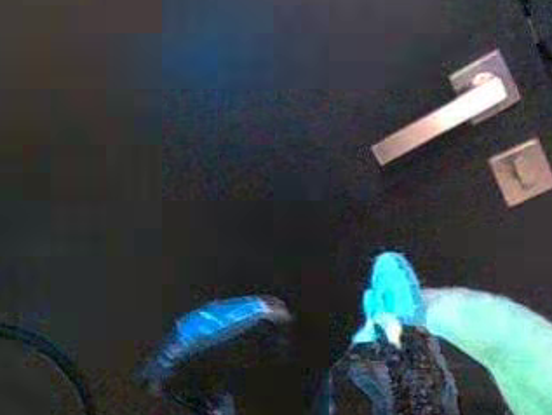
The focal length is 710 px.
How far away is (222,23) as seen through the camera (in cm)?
62.1

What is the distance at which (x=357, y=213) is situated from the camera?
0.630 meters

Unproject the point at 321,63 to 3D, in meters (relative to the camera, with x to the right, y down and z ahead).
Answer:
(0.040, -0.122, 0.617)

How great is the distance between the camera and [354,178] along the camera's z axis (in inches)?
24.77

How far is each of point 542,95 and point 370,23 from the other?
0.524 feet

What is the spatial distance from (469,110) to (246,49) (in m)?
0.198

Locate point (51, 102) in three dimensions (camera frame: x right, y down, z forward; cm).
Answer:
(-19.9, -9.2, 65.8)

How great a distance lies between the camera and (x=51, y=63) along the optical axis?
25.58 inches

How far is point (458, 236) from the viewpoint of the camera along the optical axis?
631 mm

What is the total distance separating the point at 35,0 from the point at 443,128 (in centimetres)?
36.4

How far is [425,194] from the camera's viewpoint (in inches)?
24.66

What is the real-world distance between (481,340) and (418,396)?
3.6cm

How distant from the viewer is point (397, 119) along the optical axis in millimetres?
616

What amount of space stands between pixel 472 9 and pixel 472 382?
0.562 meters

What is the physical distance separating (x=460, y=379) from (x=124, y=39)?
23.21 inches

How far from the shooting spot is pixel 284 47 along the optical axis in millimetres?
617

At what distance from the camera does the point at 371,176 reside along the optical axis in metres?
0.626

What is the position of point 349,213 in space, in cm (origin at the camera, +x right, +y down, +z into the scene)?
(6.6, 0.6, 63.4)
